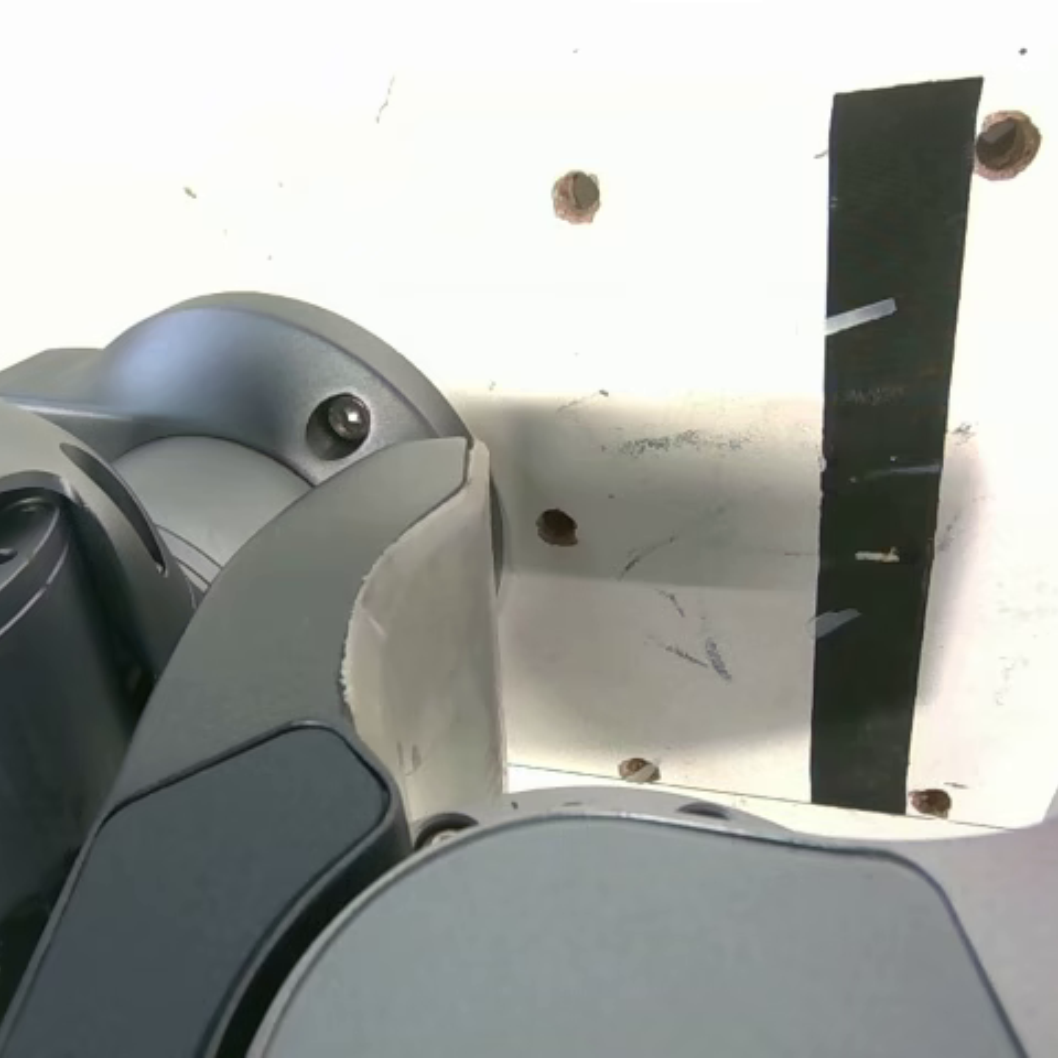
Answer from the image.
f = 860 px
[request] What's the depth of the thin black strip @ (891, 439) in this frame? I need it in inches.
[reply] About 6.1 inches.
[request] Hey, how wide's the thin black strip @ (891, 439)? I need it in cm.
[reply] About 2.0 centimetres.
